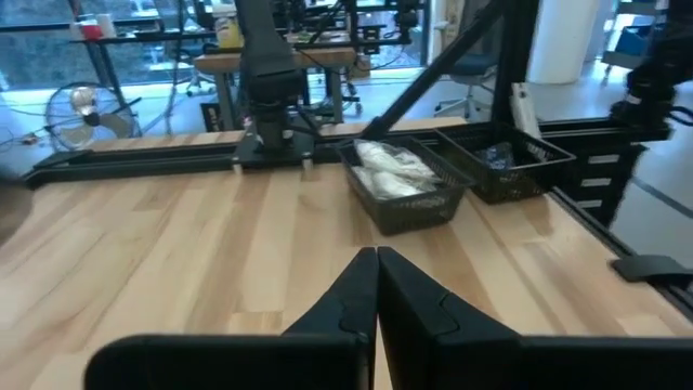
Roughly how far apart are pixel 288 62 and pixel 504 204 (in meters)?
0.339

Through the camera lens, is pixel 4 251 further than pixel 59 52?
No

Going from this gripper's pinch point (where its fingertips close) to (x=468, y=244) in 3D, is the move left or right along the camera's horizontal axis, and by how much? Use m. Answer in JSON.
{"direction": "right", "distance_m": 0.114}

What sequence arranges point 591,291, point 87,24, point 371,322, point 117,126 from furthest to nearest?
point 87,24, point 117,126, point 591,291, point 371,322

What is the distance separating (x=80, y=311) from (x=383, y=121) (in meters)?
0.424

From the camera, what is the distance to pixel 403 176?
40.7cm

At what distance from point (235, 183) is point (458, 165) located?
31.5cm

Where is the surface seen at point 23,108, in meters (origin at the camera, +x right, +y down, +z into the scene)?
(-3.433, -0.943, 3.656)

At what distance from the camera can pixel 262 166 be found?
1.762 ft

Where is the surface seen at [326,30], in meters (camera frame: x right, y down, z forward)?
(-0.122, -0.908, 1.894)

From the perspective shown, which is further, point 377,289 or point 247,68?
point 247,68

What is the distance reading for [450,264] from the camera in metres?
0.339

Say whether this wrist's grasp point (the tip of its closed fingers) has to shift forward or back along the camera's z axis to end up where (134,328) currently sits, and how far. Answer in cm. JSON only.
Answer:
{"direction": "forward", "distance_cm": 18.0}

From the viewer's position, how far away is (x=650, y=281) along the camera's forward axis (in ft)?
1.001

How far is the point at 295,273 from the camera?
34.0cm

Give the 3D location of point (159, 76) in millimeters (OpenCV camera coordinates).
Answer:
(-2188, -1410, 4019)

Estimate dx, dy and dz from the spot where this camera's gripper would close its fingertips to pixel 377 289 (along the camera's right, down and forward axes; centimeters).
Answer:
(-0.4, 0.1, -3.4)

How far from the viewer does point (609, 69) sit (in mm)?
3942

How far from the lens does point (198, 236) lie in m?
0.400

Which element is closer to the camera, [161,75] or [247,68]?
[247,68]

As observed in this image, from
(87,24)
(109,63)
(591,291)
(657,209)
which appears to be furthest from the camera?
(109,63)

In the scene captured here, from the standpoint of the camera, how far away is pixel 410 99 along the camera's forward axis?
513mm

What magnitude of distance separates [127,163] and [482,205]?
541 millimetres

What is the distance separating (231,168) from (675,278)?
54.5 cm

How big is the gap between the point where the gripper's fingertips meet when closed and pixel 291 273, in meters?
0.246

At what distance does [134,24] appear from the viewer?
12.213ft

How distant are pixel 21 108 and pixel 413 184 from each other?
16.050 feet
